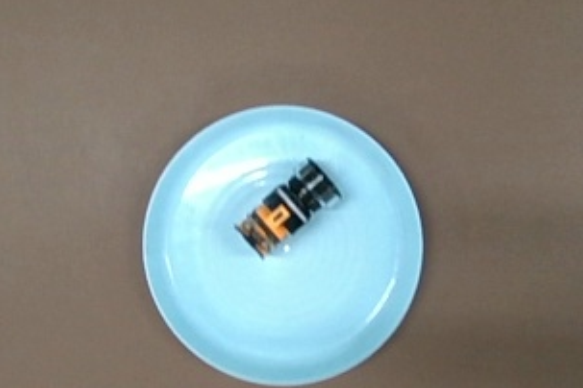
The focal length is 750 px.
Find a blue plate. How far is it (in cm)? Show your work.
Pixel: (299, 315)
Edge pixels: (183, 146), (382, 345)
Span in the image = sqrt((382 - 183)^2 + (345 - 146)^2) = 281 px
Physical span ≈ 18.7 cm
Distance = focal length * physical span / span in the image = 750 * 18.7 / 281 = 49.9 cm
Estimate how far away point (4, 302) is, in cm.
53.6
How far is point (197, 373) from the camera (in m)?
0.53
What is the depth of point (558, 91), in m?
0.49
